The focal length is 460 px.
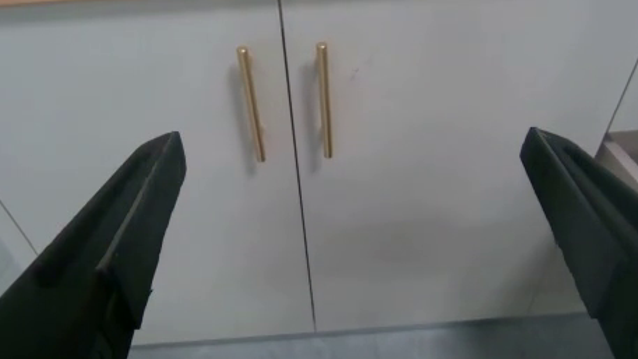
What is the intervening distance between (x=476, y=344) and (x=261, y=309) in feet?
1.47

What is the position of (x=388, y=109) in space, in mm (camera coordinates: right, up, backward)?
(87, 87, -568)

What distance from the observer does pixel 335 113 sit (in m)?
0.58

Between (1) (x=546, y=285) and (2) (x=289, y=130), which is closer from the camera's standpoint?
(2) (x=289, y=130)

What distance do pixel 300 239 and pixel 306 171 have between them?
152mm

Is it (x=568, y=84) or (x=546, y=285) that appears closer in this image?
(x=568, y=84)

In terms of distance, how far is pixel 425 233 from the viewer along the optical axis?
749mm

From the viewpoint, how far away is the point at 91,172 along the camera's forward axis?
2.041ft

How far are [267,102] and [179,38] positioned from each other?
0.419 ft

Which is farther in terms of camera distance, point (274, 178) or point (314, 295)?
point (314, 295)

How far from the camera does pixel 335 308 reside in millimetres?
904

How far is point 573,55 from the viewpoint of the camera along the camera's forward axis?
0.52 meters

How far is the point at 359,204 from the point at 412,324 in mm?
408

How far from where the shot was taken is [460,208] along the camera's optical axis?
2.318ft

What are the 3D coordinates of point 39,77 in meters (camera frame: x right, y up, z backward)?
(-0.320, 0.117, -0.516)

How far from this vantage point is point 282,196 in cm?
67.3

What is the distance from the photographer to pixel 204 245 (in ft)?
2.43

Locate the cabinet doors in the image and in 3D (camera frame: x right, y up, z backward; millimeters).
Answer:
(436, 189), at (173, -15, -675)
